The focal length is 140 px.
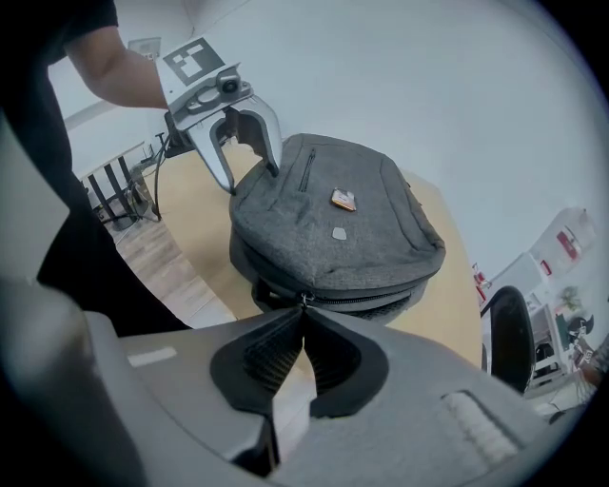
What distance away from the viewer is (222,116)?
0.389ft

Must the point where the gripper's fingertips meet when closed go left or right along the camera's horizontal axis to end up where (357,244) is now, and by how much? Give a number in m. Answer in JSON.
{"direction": "right", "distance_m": 0.075}

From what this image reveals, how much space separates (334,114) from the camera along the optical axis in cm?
73.9

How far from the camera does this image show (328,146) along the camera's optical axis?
1.036 ft

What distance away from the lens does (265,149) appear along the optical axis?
15.2 cm

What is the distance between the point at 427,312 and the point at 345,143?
40.7 centimetres

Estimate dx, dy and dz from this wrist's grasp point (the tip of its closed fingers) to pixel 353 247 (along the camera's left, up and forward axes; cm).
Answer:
(-6.8, 4.3, 6.8)

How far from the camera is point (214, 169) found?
129 mm

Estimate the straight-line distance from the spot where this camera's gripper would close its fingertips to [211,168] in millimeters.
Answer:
159

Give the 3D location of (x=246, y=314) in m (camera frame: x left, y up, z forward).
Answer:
(0.066, -0.086, 0.147)

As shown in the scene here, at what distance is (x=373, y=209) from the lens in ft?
0.756

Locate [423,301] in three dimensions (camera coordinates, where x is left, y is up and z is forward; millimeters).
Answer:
(-173, -91, 162)

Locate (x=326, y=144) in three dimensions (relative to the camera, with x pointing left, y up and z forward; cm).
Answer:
(-5.6, 24.1, 32.0)

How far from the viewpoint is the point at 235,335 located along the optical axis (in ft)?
0.197

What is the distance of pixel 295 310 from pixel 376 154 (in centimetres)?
40.7

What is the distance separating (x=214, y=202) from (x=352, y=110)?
0.941 metres

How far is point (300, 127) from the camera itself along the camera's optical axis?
92.2 centimetres

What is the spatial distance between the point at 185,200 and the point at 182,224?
0.235 ft

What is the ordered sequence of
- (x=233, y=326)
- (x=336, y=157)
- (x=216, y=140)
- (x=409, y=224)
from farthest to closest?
(x=336, y=157) → (x=409, y=224) → (x=216, y=140) → (x=233, y=326)

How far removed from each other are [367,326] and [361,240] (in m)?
0.130

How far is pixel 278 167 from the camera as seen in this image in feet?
0.541

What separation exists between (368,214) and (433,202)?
446 mm

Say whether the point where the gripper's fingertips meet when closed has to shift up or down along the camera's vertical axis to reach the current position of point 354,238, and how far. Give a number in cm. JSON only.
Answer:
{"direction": "up", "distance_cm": 5.5}

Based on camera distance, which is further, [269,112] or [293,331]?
[269,112]

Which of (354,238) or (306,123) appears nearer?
(354,238)

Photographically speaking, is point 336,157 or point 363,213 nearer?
point 363,213

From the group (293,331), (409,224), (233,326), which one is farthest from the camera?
(409,224)
